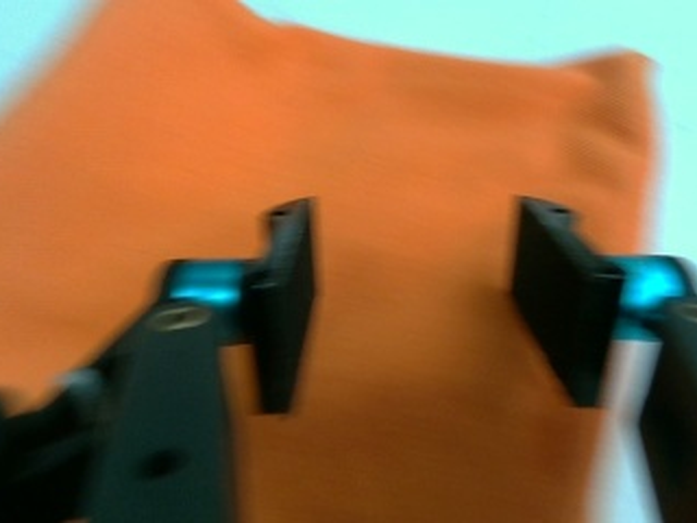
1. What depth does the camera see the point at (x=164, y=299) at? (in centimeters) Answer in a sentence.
The estimated depth of the point at (x=164, y=299) from the camera is 8.2 cm.
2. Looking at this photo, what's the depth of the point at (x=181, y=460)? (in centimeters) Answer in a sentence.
Relative to the camera, the point at (x=181, y=460) sits at a depth of 5.0 cm.
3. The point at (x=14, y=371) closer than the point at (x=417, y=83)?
yes
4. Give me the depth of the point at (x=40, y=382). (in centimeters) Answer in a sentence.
The estimated depth of the point at (x=40, y=382) from the camera is 13.1 cm.
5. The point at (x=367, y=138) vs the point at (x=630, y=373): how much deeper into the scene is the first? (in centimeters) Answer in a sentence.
The point at (x=367, y=138) sits deeper in the scene than the point at (x=630, y=373), by 4.5 cm.
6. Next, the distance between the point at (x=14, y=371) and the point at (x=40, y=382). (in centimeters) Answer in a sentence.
The direct distance between the point at (x=14, y=371) and the point at (x=40, y=382) works out to 0.9 cm.
